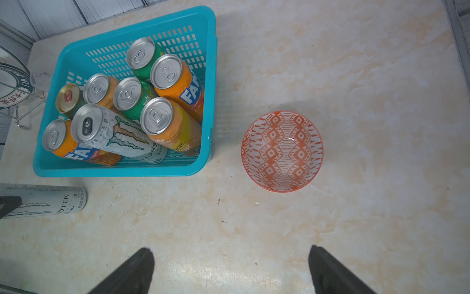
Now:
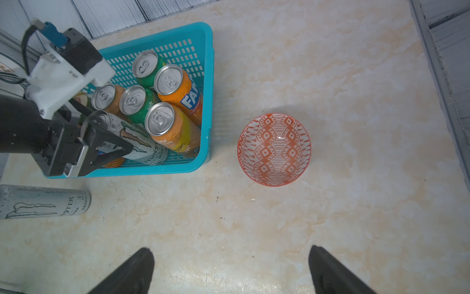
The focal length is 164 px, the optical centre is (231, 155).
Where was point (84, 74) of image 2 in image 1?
moved
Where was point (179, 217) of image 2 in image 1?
[178, 219]
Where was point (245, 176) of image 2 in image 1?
[249, 178]
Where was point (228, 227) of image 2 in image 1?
[230, 231]
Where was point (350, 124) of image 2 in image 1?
[366, 124]
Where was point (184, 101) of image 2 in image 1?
[184, 95]
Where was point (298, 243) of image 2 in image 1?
[304, 252]
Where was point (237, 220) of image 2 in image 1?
[240, 224]
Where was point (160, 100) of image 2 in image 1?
[157, 94]
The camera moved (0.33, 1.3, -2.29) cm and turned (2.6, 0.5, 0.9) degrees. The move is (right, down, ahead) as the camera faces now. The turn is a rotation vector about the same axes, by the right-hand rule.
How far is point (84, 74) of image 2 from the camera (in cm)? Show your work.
Same point in image 1: it moved, so can't triangulate
Estimated depth ~ 18.8 cm
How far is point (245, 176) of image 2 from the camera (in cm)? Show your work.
Same point in image 1: (249, 178)
Lens distortion: small
With the camera's turn undone = (249, 178) rotated by (-2.6, -0.5, -0.9) degrees = (248, 185)
Shift in y = 185 - 176 = 9 px, too small to triangulate
Estimated depth ~ 32.0 cm
